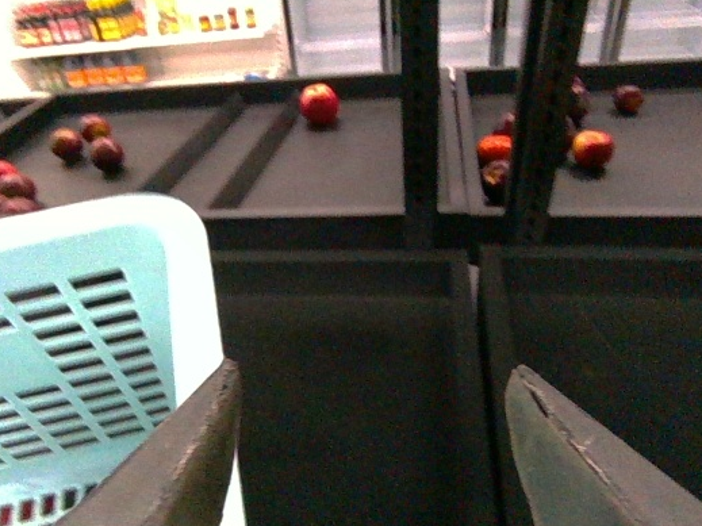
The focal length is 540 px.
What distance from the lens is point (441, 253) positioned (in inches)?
31.87

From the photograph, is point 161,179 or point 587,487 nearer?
point 587,487

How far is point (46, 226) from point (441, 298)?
640 mm

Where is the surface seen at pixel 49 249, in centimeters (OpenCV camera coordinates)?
(-14.1, -0.6, 24.5)

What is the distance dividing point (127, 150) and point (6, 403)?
46.31 inches

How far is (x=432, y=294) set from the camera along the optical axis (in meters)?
0.817

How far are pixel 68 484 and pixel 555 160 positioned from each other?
0.662 m

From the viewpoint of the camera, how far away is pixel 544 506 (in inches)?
3.40

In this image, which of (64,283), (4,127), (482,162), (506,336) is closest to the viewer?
(64,283)

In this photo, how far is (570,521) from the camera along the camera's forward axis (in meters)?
0.079

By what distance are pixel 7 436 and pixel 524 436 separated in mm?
347

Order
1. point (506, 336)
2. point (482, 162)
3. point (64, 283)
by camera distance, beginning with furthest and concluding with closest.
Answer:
point (482, 162) → point (506, 336) → point (64, 283)

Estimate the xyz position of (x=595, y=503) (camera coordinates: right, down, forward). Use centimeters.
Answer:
(3.3, 3.2, 7.3)

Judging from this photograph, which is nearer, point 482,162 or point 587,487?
point 587,487

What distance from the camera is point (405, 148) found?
0.735 metres

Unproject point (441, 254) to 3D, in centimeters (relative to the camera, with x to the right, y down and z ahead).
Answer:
(13.4, -1.2, 80.6)

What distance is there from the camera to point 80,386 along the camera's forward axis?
31.3 cm

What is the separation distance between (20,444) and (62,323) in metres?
0.123

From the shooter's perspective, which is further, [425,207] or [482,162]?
[482,162]

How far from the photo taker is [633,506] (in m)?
0.066

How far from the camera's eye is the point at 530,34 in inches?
26.32

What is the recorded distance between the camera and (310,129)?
1.406 metres

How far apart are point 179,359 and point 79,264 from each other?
0.095 metres
